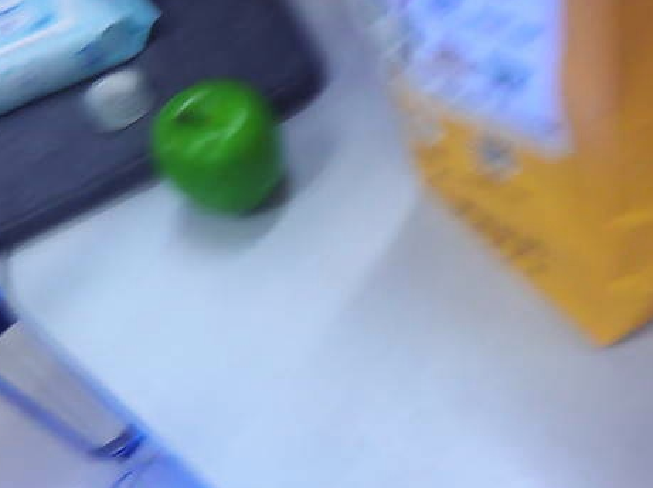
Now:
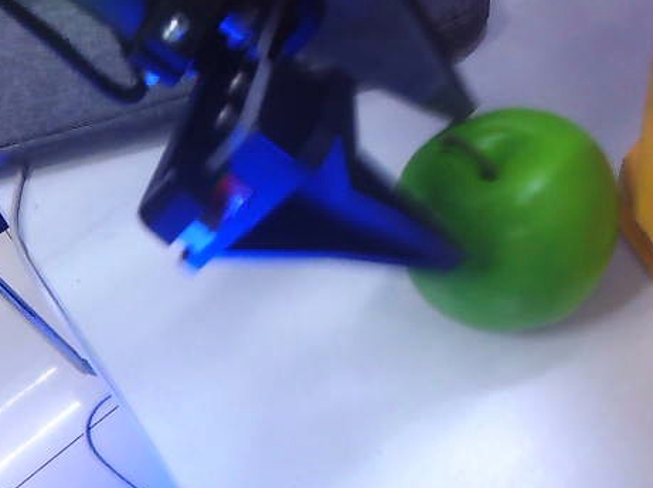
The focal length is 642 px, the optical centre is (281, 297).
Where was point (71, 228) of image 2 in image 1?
[47, 284]
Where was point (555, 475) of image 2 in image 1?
[414, 361]
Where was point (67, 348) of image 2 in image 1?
[76, 436]
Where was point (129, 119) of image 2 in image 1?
[78, 194]
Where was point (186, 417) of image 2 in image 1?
[153, 393]
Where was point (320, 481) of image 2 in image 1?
[255, 409]
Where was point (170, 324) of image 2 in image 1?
[132, 332]
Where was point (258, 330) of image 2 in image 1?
[197, 319]
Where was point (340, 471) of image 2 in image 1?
[268, 399]
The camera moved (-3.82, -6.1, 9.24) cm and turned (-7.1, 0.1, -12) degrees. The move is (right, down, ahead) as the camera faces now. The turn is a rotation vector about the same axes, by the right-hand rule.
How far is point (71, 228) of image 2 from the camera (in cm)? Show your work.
Match in image 1: (47, 284)
Lens distortion: small
Without the rotation = (47, 284) rotated by (7.1, -0.1, 12) degrees = (59, 155)
Disparity in y = 155 − 228 = -73 px
Pixels from centre = 155 − 297 = -142 px
Depth = (focal length × move down − pixels from centre × move ahead) ÷ disparity = (642 × (-6.1) − (-142) × 9.24) ÷ (-73) = (-3916.2 − (-1312.08)) ÷ (-73) = -2604.12 ÷ (-73) = 35.7 cm
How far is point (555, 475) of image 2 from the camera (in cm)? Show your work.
Match in image 1: (414, 361)
Lens distortion: small
Without the rotation = (414, 361) rotated by (7.1, -0.1, 12) degrees = (404, 308)
Disparity in y = 308 − 475 = -167 px
Pixels from centre = 308 − 297 = 11 px
Depth = (focal length × move down − pixels from centre × move ahead) ÷ disparity = (642 × (-6.1) − 11 × 9.24) ÷ (-167) = (-3916.2 − 101.64) ÷ (-167) = -4017.84 ÷ (-167) = 24.1 cm
